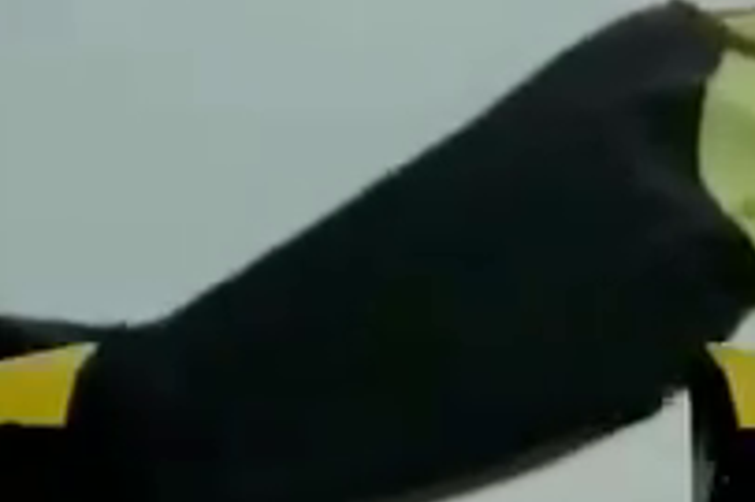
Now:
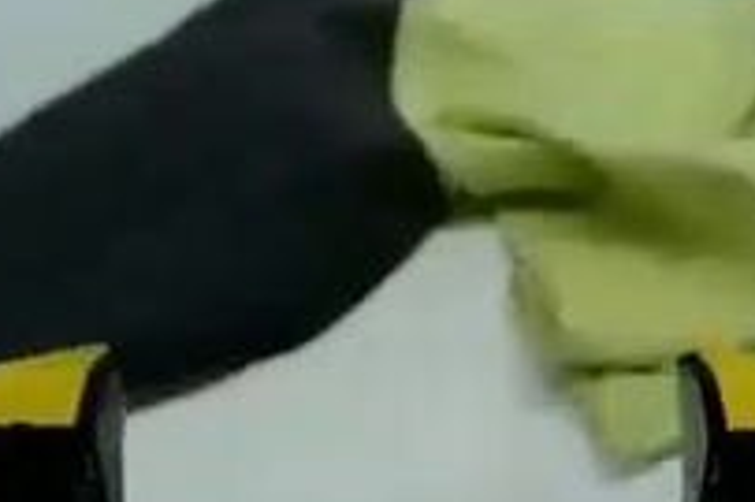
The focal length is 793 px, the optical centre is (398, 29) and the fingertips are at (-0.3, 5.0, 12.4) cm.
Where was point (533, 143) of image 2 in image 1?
out of view
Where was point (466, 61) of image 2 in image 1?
out of view
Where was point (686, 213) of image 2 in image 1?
out of view
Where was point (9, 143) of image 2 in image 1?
[354, 214]
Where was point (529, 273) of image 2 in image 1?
out of view
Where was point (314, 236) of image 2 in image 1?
[651, 315]
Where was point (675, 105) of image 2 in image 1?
out of view
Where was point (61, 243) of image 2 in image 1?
[418, 316]
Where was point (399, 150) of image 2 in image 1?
[723, 237]
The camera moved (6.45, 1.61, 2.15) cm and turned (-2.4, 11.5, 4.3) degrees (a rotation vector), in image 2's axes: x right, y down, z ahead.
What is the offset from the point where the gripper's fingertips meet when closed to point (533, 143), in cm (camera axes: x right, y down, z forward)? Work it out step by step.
Match in image 1: out of view, so can't triangulate
Estimated depth ≈ 24.6 cm
Right of the camera = (x − centre x) × depth ÷ focal length = (533 − 398) × 24.6 ÷ 793 = 4.2 cm
Down from the camera = (y − centre y) × depth ÷ focal length = (143 − 29) × 24.6 ÷ 793 = 3.5 cm
Offset = (right, down, depth) − fingertips = (4.2, 3.5, 24.6) − (-0.3, 5.0, 12.4) = (4.5, -1.5, 12.2) cm
Would the fingertips close on that exact spot? no
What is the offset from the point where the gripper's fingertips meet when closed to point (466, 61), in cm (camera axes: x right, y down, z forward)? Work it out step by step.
Match in image 1: out of view, so can't triangulate
Estimated depth ≈ 31.9 cm
Right of the camera = (x − centre x) × depth ÷ focal length = (466 − 398) × 31.9 ÷ 793 = 2.7 cm
Down from the camera = (y − centre y) × depth ÷ focal length = (61 − 29) × 31.9 ÷ 793 = 1.3 cm
Offset = (right, down, depth) − fingertips = (2.7, 1.3, 31.9) − (-0.3, 5.0, 12.4) = (3.0, -3.7, 19.5) cm
Would the fingertips close on that exact spot? no
